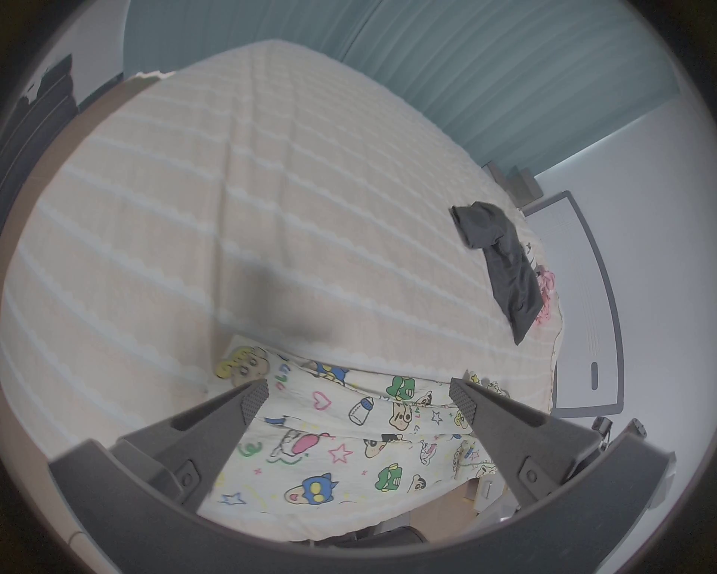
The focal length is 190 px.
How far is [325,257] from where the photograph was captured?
26.3cm

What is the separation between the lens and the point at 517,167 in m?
1.21

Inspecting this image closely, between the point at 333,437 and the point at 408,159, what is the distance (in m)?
0.63

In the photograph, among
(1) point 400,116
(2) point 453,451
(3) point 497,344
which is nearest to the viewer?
(2) point 453,451

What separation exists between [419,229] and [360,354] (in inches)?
11.31

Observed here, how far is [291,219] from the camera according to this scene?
0.25 m

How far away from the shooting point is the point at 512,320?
1.704ft

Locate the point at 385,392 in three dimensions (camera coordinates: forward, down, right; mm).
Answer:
(243, 143, 38)

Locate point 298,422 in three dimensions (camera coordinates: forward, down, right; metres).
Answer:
(0.156, 0.128, -0.057)

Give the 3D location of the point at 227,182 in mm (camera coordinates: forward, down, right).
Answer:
(216, -146, -181)

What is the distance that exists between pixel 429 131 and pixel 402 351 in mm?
936

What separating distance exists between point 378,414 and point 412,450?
4.10 inches

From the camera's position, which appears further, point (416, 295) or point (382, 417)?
point (416, 295)

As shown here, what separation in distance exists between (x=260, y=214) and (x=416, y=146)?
59.6 cm

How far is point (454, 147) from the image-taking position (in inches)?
31.95

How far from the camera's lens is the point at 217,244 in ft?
0.63

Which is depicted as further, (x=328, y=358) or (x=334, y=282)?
(x=334, y=282)

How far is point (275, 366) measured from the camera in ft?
0.58

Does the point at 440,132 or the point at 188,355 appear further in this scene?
the point at 440,132

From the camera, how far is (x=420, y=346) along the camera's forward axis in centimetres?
30.5

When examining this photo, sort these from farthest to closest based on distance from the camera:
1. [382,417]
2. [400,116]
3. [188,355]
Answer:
[400,116]
[382,417]
[188,355]

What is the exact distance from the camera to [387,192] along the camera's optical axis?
0.38m

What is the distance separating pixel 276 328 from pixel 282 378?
0.06 m
